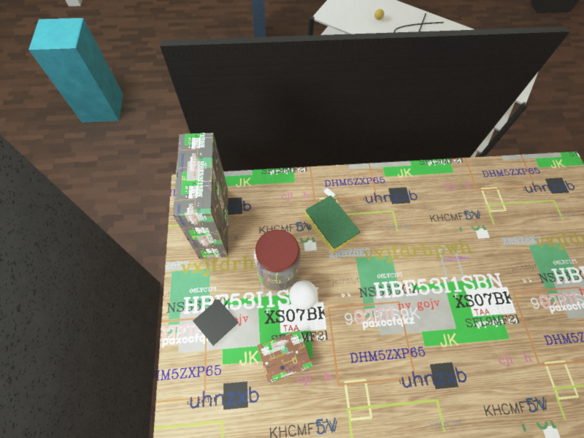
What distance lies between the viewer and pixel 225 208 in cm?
78.4

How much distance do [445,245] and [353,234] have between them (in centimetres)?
21.3

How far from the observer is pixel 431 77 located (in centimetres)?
103.4

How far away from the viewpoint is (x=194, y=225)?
24.54 inches

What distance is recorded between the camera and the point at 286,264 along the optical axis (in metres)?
0.63

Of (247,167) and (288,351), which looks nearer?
(288,351)

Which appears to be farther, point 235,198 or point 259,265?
point 235,198

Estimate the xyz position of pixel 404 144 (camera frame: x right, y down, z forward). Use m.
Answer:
(0.412, -0.271, 1.317)

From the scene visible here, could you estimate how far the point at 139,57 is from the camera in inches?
89.53

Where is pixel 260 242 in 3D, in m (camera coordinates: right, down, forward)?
(-0.056, 0.043, 0.650)

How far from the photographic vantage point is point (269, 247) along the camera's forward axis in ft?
2.12

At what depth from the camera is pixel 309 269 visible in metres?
0.77

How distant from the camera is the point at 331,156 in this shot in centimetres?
134.3

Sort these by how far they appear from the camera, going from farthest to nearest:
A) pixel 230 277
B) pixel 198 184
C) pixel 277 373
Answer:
pixel 230 277
pixel 277 373
pixel 198 184

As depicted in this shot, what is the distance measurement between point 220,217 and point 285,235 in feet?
0.45

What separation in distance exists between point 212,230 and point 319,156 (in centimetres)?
77.3

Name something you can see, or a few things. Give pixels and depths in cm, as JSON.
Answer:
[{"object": "jar", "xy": [277, 259], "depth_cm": 63.7}, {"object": "box", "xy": [284, 356], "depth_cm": 66.4}, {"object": "sponge", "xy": [331, 224], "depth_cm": 77.7}, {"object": "tile", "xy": [215, 322], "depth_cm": 70.9}]

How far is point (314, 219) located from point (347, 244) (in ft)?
0.30
